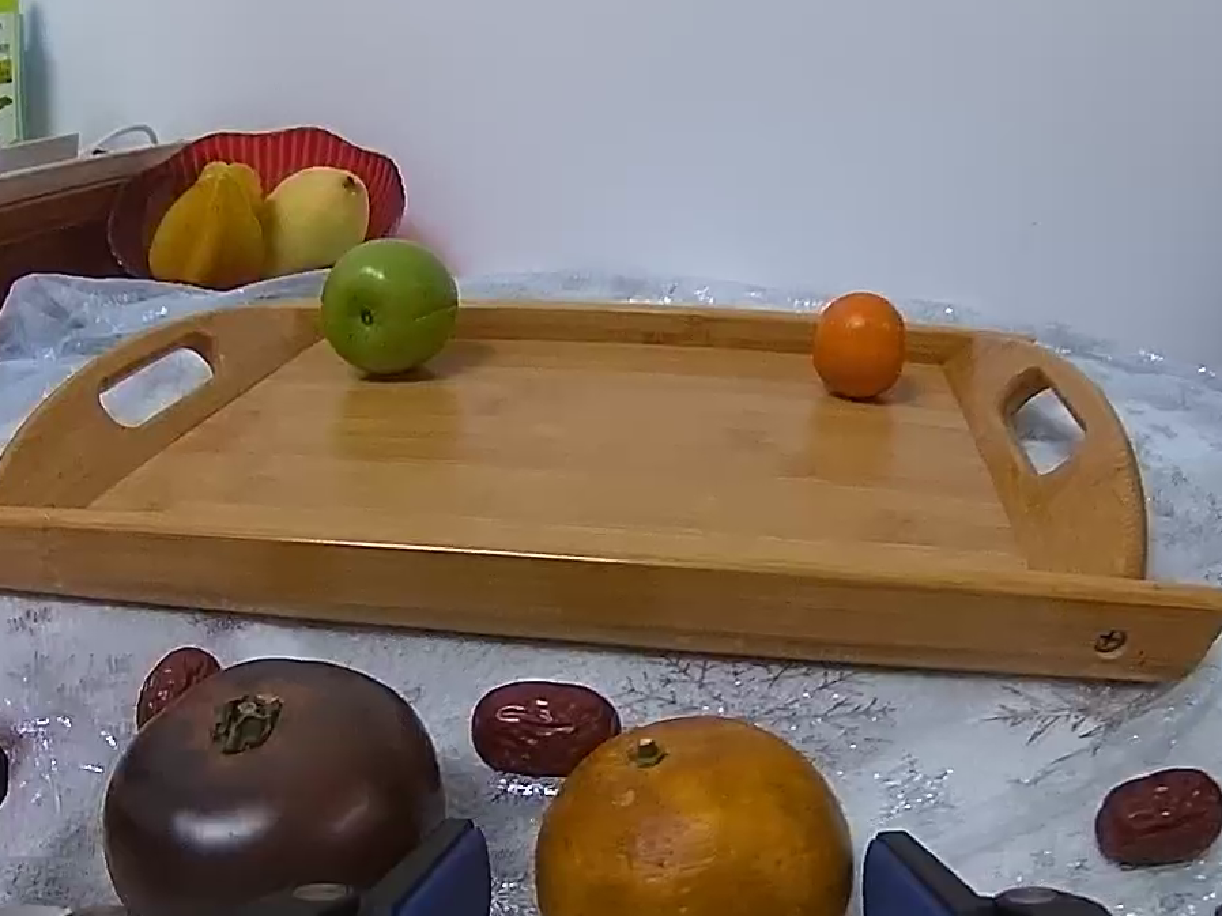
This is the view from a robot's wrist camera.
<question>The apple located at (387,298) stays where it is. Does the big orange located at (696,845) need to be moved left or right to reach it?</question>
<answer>Left.</answer>
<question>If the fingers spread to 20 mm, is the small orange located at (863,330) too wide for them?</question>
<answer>Yes.</answer>
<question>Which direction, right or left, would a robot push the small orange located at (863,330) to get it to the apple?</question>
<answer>Left.</answer>
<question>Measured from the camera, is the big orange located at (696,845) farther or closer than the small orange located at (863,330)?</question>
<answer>Closer.</answer>
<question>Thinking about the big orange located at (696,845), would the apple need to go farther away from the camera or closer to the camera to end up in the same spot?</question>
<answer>Closer.</answer>
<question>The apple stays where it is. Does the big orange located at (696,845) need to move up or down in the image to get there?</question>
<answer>Up.</answer>
